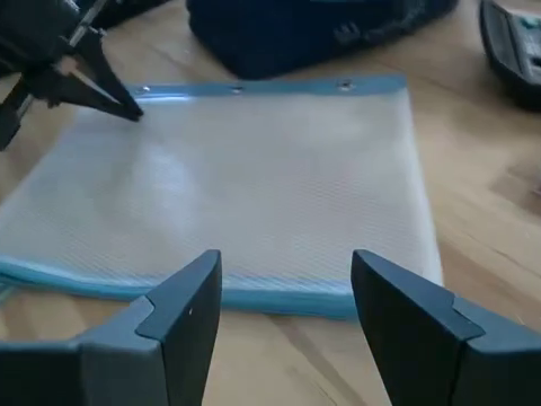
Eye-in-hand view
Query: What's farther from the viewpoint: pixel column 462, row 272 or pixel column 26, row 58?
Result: pixel column 26, row 58
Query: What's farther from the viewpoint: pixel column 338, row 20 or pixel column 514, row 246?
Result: pixel column 338, row 20
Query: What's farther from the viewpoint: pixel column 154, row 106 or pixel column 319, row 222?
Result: pixel column 154, row 106
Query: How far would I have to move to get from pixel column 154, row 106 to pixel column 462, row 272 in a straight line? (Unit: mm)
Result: around 314 millimetres
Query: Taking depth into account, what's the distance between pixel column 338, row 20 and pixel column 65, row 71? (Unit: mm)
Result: around 242 millimetres
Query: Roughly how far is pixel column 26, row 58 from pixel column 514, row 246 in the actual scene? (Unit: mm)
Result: around 361 millimetres
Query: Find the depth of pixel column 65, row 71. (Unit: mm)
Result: around 290 millimetres
